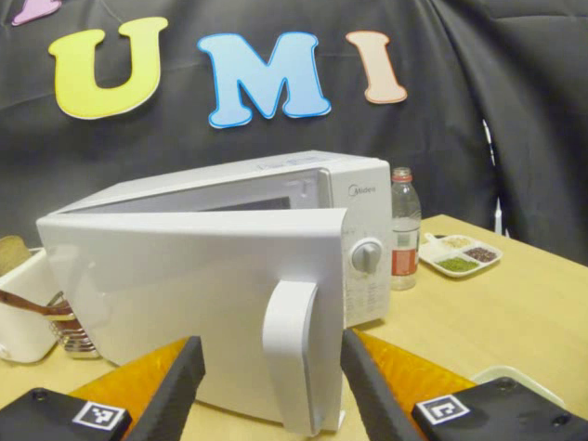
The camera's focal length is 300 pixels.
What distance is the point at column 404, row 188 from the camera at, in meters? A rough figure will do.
0.45 meters

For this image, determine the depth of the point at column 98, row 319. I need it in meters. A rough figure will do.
0.27 meters

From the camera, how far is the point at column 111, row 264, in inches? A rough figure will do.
8 inches

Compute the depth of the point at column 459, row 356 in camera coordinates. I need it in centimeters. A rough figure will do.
32 centimeters

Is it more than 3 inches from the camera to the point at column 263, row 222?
yes

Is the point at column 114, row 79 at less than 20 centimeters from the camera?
no

